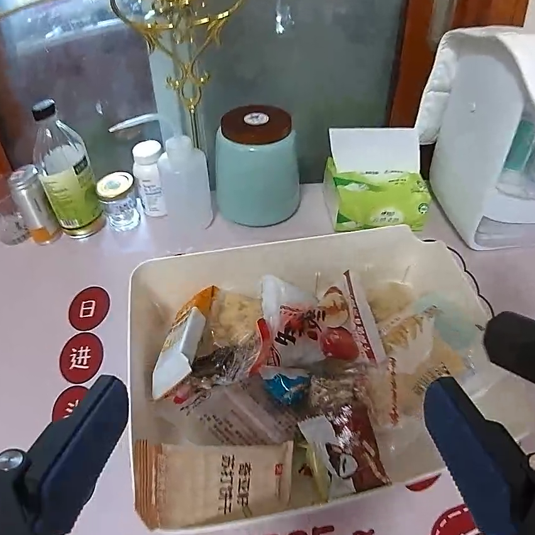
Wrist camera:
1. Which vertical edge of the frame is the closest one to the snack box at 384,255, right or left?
right
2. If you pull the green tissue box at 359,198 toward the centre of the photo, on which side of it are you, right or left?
left
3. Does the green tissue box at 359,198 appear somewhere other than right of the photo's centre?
no
